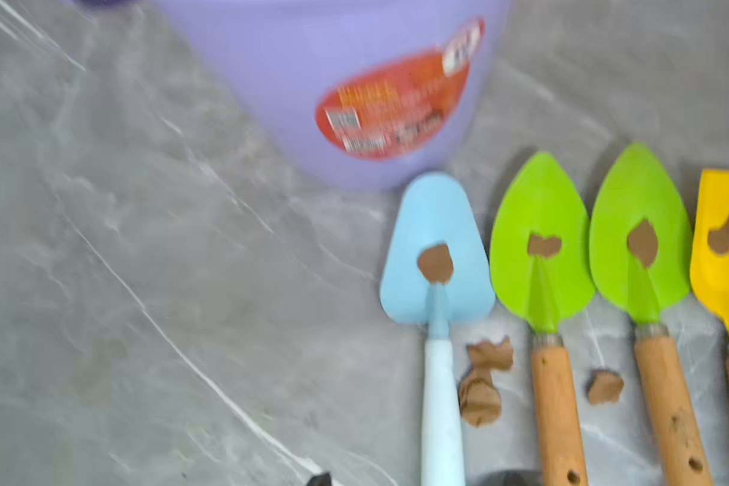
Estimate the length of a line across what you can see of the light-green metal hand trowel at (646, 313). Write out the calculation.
Real size ~ 17.5 cm
Endpoints: (632, 144), (658, 449)
Size in the image = sqrt((658 - 632)**2 + (449 - 144)**2) = 306 px
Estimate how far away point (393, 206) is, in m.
0.281
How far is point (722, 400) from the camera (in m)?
0.243
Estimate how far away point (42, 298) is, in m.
0.273
